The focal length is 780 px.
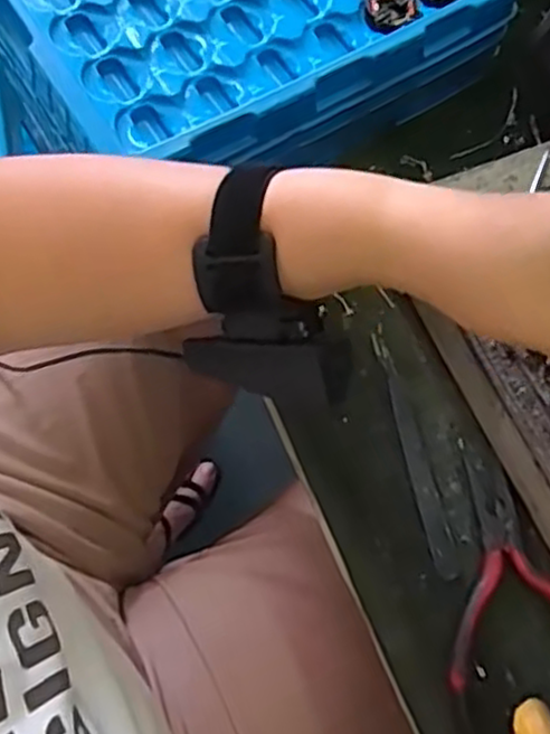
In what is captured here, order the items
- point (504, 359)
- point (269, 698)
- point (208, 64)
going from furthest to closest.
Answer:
point (269, 698) → point (208, 64) → point (504, 359)

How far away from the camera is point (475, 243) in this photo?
0.269m

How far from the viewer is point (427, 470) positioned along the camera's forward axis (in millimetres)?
400

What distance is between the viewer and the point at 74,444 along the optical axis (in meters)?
0.536

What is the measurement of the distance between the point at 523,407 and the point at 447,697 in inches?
5.02

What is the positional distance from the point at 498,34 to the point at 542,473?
26.1 centimetres

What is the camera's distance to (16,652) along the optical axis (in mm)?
305

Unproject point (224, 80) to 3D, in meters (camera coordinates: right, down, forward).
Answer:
(-0.028, -0.157, 0.401)

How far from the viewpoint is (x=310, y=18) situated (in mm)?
419

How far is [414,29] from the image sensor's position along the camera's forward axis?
1.304 ft

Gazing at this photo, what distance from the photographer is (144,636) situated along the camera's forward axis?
53.9 cm

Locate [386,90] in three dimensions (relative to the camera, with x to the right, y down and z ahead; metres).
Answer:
(0.064, -0.158, 0.419)

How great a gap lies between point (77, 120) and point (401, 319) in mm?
200

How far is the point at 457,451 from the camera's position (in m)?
0.402

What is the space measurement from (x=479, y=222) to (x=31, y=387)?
0.364m

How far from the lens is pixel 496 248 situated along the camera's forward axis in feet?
0.877

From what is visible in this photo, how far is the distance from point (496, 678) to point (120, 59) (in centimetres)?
35.1

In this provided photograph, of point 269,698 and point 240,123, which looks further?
point 269,698

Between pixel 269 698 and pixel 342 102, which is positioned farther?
pixel 269 698

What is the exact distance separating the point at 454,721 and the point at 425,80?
1.051 ft

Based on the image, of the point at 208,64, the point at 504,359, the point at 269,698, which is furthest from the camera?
the point at 269,698

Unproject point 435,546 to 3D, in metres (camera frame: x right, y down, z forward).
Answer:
(0.075, 0.079, 0.388)
